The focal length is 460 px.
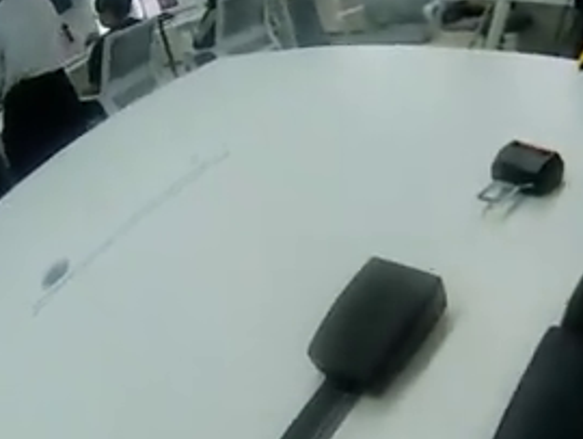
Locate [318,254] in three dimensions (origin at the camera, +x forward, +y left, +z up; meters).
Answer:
(0.322, -0.019, -0.024)

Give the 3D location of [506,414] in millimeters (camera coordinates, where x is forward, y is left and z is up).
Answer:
(162, -87, -80)

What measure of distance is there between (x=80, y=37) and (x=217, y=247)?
14.595 feet

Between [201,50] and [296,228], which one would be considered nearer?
[296,228]

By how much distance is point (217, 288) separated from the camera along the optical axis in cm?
32.3

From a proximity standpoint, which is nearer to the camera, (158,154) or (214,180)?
(214,180)

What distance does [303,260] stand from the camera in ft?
1.049

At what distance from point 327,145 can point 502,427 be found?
13.73 inches

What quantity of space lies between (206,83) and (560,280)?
29.93 inches

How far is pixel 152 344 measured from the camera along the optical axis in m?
0.291

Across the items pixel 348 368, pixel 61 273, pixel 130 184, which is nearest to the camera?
pixel 348 368

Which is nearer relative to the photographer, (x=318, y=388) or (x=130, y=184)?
(x=318, y=388)

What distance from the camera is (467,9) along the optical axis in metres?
2.225

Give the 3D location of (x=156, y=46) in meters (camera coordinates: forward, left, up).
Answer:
(2.222, 0.741, 0.905)

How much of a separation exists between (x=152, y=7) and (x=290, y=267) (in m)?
3.311

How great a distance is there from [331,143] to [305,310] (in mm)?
232

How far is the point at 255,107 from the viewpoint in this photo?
0.637 m

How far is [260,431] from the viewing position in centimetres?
21.7

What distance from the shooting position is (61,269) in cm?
42.1

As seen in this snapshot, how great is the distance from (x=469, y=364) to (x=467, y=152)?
0.758 feet

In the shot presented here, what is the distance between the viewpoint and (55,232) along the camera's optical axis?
19.90 inches

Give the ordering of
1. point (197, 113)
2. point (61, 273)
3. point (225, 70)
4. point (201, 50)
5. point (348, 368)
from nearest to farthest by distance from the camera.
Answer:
point (348, 368) < point (61, 273) < point (197, 113) < point (225, 70) < point (201, 50)

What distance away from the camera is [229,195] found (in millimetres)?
431
